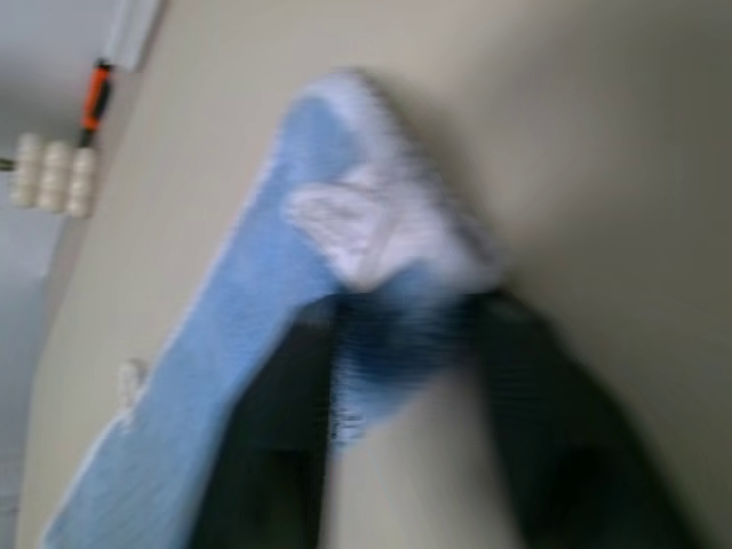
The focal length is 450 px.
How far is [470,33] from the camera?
99 millimetres

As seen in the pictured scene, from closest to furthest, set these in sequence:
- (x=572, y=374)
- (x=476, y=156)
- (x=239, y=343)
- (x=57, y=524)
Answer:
1. (x=572, y=374)
2. (x=476, y=156)
3. (x=239, y=343)
4. (x=57, y=524)

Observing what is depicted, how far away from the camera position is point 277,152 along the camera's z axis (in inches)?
5.63

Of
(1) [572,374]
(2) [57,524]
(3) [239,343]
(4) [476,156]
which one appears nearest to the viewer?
(1) [572,374]

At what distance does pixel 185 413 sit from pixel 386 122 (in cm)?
14.8

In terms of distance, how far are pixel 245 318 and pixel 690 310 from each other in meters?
0.126

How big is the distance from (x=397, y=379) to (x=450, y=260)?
2.7 cm

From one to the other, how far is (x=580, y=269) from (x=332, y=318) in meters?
0.044

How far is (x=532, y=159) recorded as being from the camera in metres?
0.085

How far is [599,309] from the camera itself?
75 millimetres

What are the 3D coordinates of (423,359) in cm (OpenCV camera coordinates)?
(1.3, 1.7, 8.9)

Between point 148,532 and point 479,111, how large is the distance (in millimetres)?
216

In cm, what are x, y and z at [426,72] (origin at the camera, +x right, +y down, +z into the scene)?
(1.6, -4.8, 10.6)

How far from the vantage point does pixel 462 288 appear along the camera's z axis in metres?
0.082

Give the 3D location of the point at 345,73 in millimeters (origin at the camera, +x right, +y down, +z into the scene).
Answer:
(-4, -54, 121)

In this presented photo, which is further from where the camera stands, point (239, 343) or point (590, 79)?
point (239, 343)

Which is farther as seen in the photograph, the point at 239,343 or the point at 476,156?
the point at 239,343

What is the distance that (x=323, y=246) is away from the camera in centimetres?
10.5

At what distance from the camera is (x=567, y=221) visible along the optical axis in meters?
0.079

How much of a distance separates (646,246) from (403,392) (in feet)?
0.167

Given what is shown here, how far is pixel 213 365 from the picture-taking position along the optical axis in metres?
0.172

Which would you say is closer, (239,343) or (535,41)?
(535,41)

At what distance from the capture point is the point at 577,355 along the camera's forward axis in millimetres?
76
